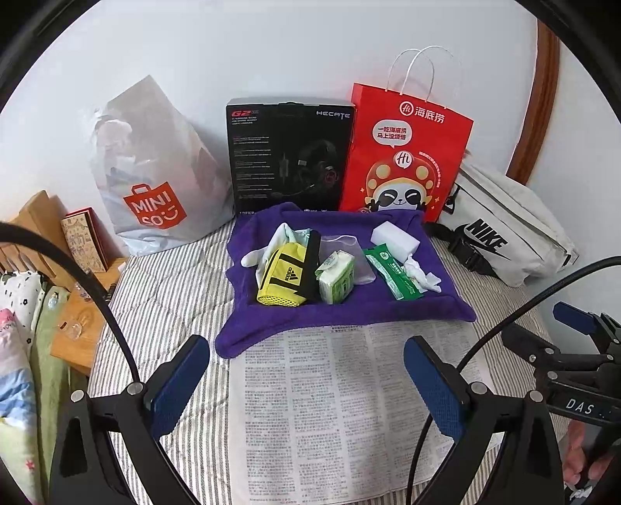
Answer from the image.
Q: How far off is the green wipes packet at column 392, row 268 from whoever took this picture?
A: 38.8 centimetres
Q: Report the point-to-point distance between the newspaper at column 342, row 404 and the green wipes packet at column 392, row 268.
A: 23.7 centimetres
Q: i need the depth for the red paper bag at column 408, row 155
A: 37.1 centimetres
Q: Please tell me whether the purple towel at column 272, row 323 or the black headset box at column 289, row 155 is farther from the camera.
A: the black headset box
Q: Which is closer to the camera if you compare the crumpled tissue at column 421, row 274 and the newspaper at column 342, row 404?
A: the newspaper
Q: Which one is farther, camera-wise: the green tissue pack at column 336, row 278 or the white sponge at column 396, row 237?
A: the white sponge
